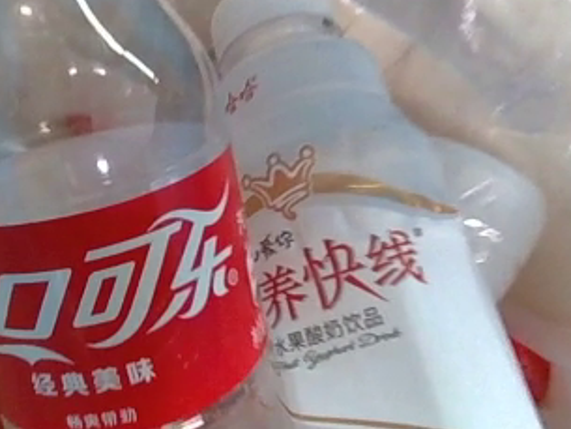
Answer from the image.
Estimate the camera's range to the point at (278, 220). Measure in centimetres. 18.8
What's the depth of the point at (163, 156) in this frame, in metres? 0.131
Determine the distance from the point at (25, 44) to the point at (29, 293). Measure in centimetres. 4.6
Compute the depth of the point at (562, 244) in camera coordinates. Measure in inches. 10.1
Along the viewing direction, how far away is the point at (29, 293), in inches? 5.0
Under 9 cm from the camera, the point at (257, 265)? No
